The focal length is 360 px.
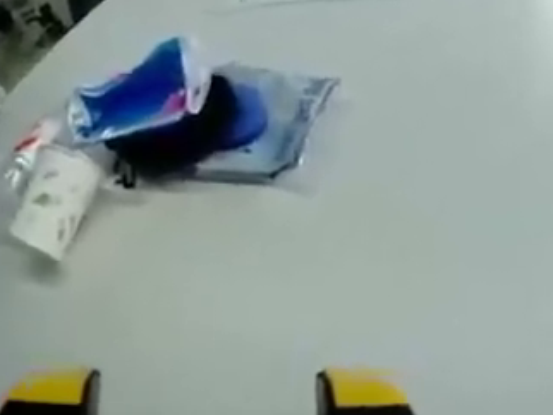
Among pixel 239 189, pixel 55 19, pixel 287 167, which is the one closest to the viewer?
pixel 287 167

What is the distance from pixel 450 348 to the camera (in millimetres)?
166

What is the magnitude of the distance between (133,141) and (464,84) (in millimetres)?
293

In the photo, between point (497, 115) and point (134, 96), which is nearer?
point (497, 115)

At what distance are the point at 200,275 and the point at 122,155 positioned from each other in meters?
0.13

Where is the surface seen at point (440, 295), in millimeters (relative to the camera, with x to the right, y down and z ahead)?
(94, 48, 184)

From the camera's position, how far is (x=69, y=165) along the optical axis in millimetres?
251

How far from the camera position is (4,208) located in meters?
0.33

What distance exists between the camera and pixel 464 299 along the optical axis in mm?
179

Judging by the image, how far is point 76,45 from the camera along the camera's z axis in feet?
2.00

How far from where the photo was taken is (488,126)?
24.4 centimetres

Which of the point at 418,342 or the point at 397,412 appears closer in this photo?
the point at 397,412

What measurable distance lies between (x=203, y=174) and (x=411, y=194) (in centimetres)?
15.4

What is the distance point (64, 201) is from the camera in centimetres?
24.7

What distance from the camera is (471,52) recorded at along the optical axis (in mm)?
299

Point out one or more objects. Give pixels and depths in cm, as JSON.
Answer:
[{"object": "white container", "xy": [52, 201], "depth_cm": 23.8}, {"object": "grey-blue packet", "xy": [277, 126], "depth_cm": 27.8}, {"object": "blue pouch", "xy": [136, 91], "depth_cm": 29.4}, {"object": "table", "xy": [462, 143], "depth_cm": 24.0}]

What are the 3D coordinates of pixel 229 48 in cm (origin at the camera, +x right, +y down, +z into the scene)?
(-5.0, -19.0, 39.8)

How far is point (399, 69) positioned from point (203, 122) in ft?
0.61
